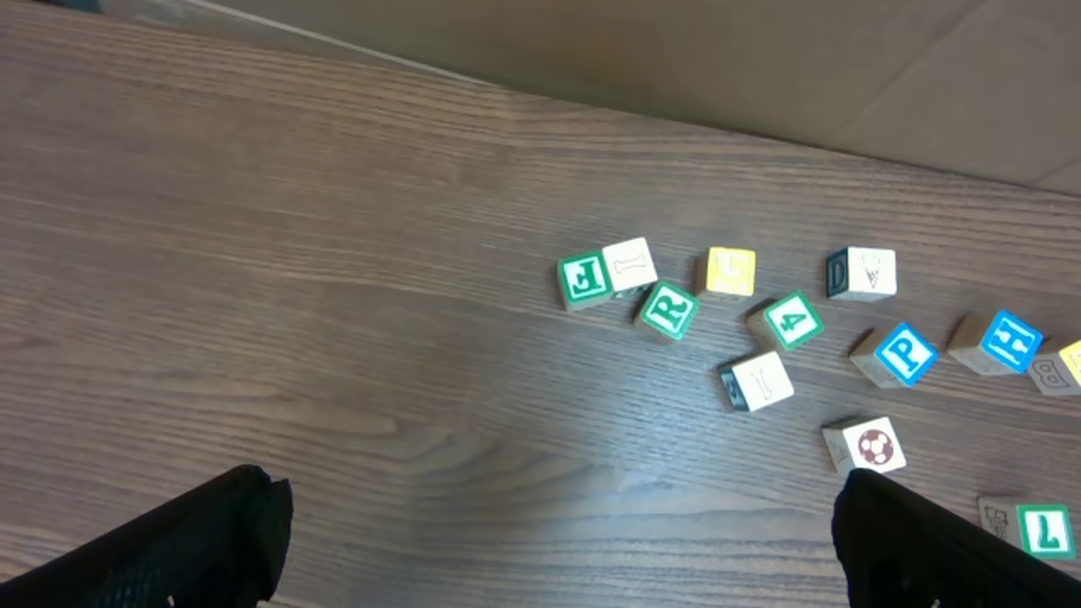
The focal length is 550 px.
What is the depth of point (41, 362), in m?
0.379
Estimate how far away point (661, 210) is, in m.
0.396
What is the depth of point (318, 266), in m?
0.391
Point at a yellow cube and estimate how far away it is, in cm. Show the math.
Pixel: (727, 264)
Endpoints: (700, 271), (754, 271)
Apparent size = 754 - 700 = 54 px
Real size ≈ 3.4 cm
Distance = focal length * real size / apparent size = 550 * 3.4 / 54 = 34.6 cm
